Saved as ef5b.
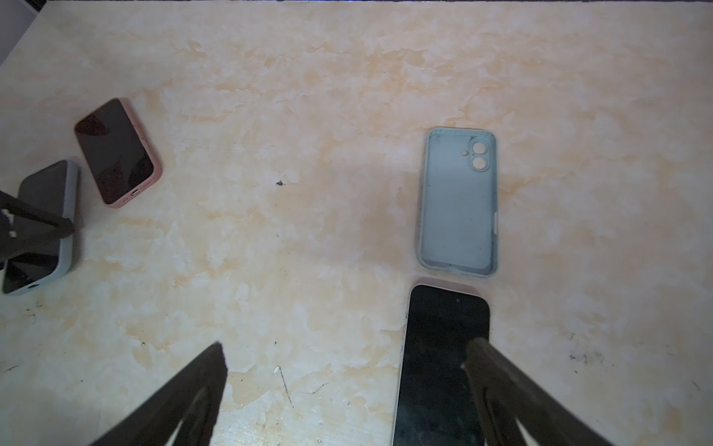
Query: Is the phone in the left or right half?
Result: Left.
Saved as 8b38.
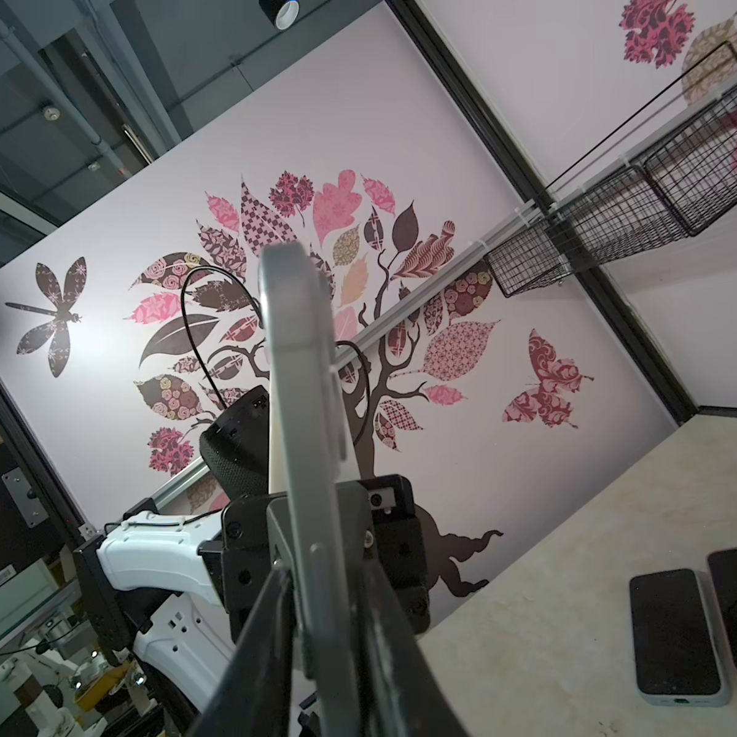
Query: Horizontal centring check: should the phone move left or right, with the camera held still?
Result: Left.
